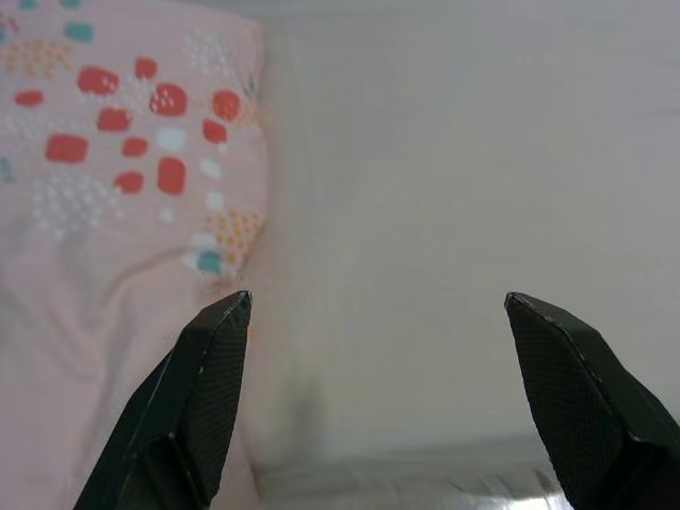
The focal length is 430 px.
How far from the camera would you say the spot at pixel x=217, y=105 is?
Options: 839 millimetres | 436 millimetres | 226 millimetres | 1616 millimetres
436 millimetres
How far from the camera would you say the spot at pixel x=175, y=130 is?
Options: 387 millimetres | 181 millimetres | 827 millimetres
387 millimetres
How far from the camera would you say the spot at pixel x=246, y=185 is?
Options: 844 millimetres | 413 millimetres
413 millimetres
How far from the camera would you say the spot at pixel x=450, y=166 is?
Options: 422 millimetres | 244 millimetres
422 millimetres
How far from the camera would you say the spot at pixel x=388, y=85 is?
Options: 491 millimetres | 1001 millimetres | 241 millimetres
491 millimetres
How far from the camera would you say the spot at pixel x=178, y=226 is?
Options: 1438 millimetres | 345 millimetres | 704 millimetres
345 millimetres
